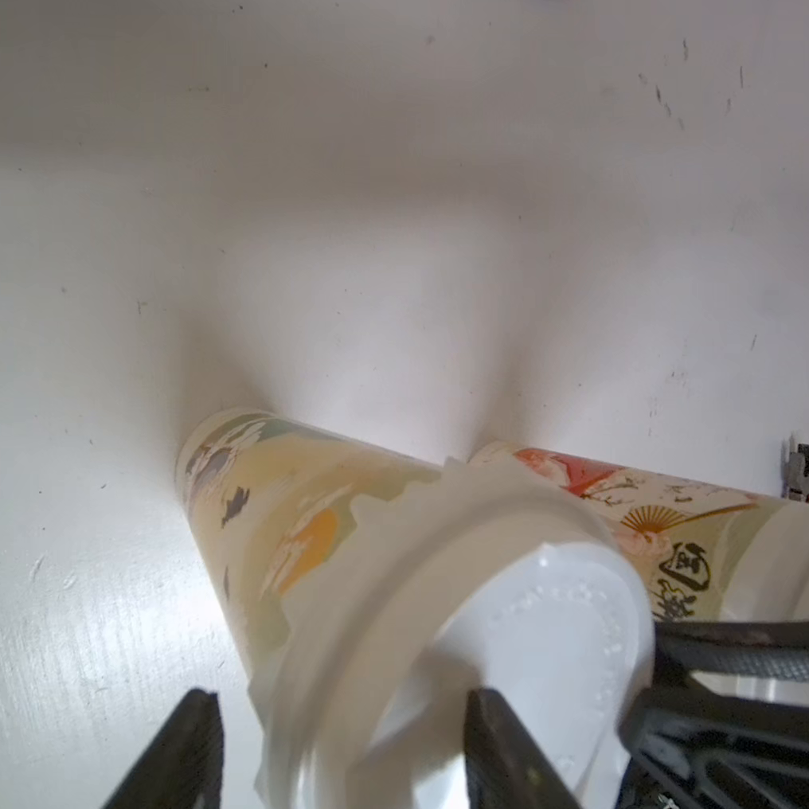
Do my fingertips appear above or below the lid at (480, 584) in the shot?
below
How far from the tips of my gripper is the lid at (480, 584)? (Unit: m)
0.033
